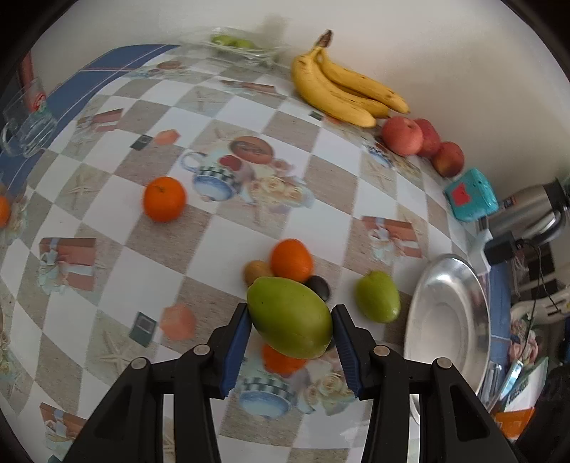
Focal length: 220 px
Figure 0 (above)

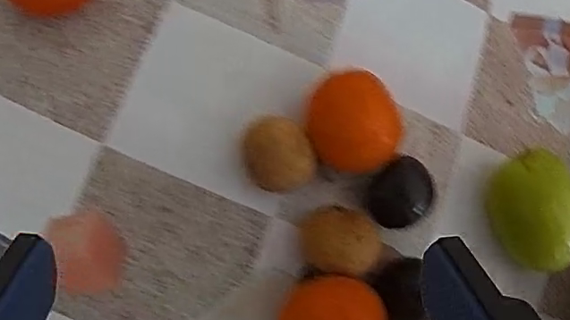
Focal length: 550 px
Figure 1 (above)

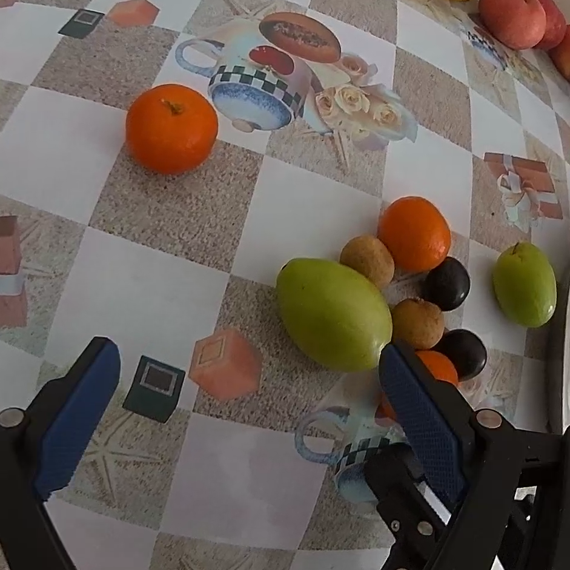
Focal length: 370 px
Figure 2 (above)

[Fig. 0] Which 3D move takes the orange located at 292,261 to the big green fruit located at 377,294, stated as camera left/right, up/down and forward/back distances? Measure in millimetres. 73 mm to the right, then 30 mm down, then 11 mm forward
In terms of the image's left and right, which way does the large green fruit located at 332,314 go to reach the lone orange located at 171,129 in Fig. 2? left
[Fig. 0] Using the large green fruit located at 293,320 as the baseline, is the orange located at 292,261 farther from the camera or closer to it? farther
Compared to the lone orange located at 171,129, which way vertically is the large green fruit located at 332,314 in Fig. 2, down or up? down
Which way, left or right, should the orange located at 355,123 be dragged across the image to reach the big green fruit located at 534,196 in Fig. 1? right
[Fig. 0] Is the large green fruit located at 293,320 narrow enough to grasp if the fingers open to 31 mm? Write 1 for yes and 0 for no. 0
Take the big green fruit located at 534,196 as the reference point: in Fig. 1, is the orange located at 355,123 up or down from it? up
